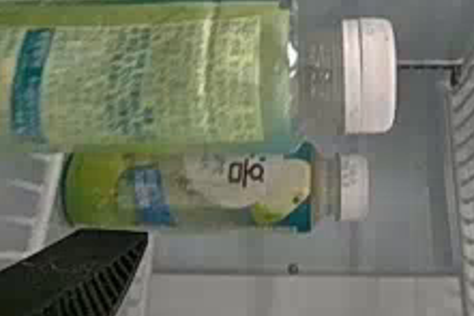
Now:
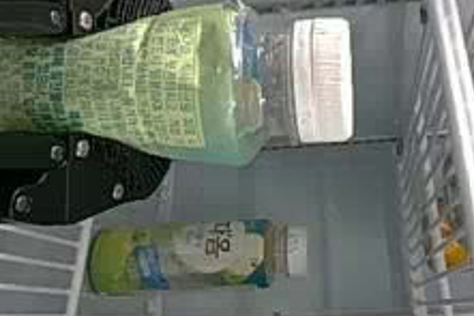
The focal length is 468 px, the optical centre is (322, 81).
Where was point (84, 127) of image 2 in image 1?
moved
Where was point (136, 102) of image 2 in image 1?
moved
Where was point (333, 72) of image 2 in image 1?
moved
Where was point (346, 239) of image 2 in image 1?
[381, 183]
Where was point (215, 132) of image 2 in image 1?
moved
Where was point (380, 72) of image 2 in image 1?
out of view
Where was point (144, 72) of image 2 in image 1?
moved
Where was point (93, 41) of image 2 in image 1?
moved
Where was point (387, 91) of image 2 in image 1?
out of view
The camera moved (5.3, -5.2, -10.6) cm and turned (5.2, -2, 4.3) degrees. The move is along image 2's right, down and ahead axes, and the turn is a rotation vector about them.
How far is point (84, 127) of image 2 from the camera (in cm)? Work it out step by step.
In image 1: it moved, so can't triangulate
Depth: about 13.9 cm
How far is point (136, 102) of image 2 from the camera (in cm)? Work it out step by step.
In image 1: it moved, so can't triangulate
Depth: about 13.4 cm
